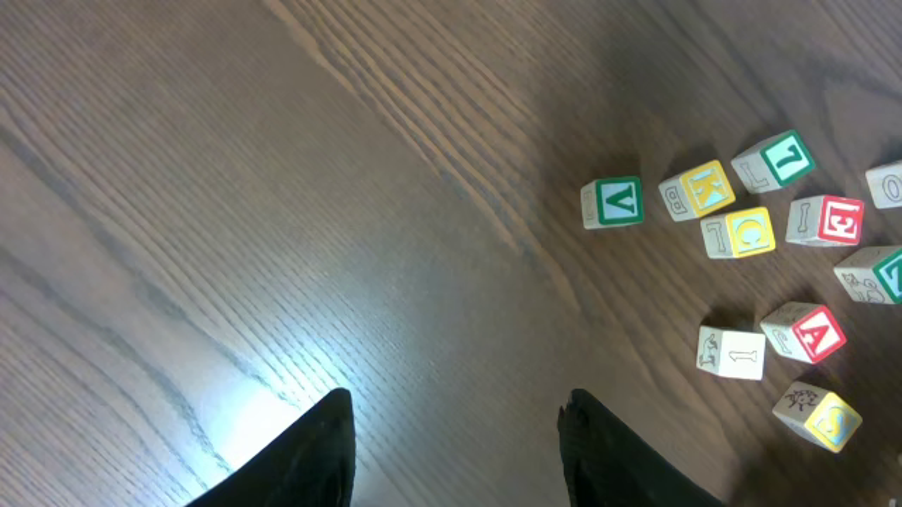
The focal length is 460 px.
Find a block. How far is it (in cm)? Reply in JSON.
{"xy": [812, 410], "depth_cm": 30.0}
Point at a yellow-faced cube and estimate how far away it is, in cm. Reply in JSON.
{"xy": [737, 233], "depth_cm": 29.9}
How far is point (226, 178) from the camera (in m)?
0.317
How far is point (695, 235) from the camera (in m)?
0.329
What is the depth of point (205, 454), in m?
0.311
